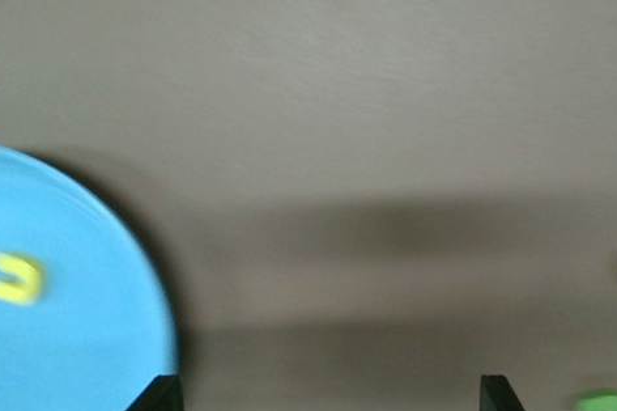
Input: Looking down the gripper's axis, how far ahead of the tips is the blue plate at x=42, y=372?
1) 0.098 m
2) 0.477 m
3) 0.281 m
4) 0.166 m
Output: 1)
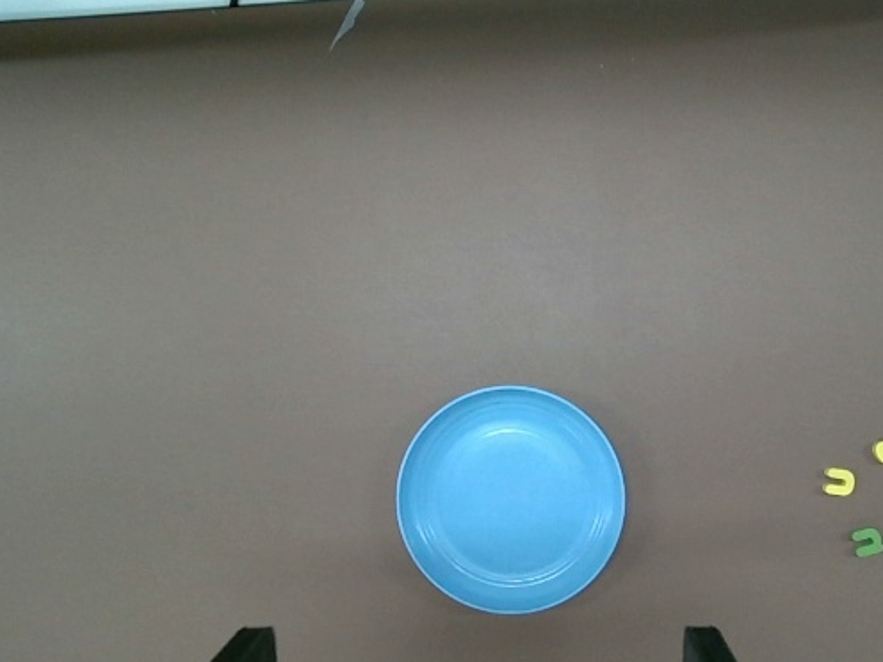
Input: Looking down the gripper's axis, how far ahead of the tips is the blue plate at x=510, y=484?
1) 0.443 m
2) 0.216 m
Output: 1)
